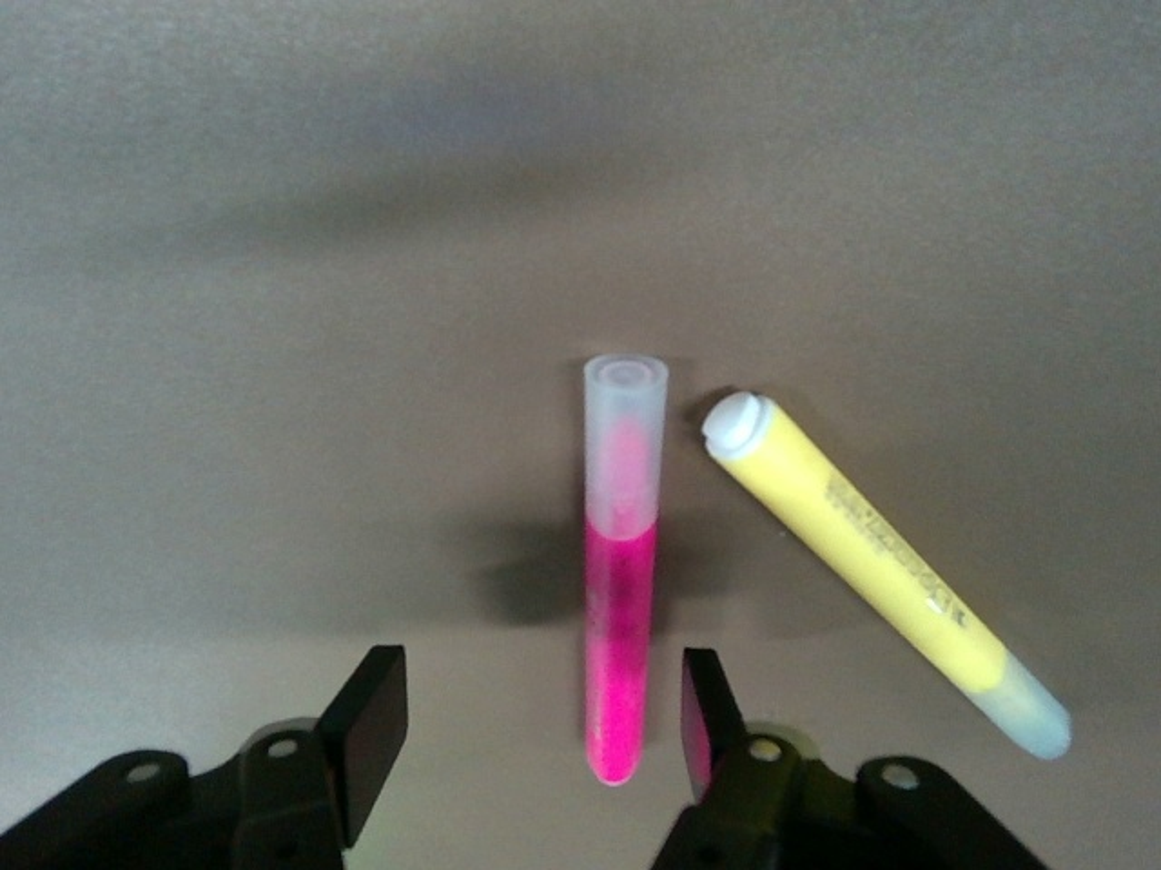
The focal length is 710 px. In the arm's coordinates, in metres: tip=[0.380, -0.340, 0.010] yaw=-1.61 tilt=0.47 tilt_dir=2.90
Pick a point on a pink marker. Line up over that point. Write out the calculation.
Pink marker: pixel (617, 618)
Spot straight below the gripper: (554, 635)
Gap right in the picture ≈ 0.017 m
Gap up in the picture ≈ 0.018 m
Picture right, in the arm's axes = (cos(yaw), sin(yaw)) = (cos(-1.61), sin(-1.61)) = (-0.039, -0.999)
Picture up, in the arm's axes = (-sin(yaw), cos(yaw)) = (0.999, -0.039)
Move = gap right × picture right + gap up × picture up = 0.017 × (-0.039, -0.999) + 0.018 × (0.999, -0.039) = (0.017, -0.018) m
Target = tip + move = (0.380, -0.340) + (0.017, -0.018) = (0.397, -0.358) m
Distance to move = √(0.017² + (-0.018)²) = 0.025 m
Already lined up (within 0.02 m)? 0.025 ≥ 0.02, so no
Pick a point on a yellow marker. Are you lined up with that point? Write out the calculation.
Yellow marker: pixel (884, 571)
Spot straight below the gripper: (554, 635)
Gap right in the picture ≈ 0.074 m
Gap up in the picture ≈ 0.037 m
Picture right, in the arm's axes = (cos(yaw), sin(yaw)) = (cos(-1.61), sin(-1.61)) = (-0.039, -0.999)
Picture up, in the arm's axes = (-sin(yaw), cos(yaw)) = (0.999, -0.039)
Move = gap right × picture right + gap up × picture up = 0.074 × (-0.039, -0.999) + 0.037 × (0.999, -0.039) = (0.034, -0.075) m
Target = tip + move = (0.380, -0.340) + (0.034, -0.075) = (0.414, -0.415) m
Distance to move = √(0.034² + (-0.075)²) = 0.082 m
Lined up (within 0.02 m)? 0.082 ≥ 0.02, so no
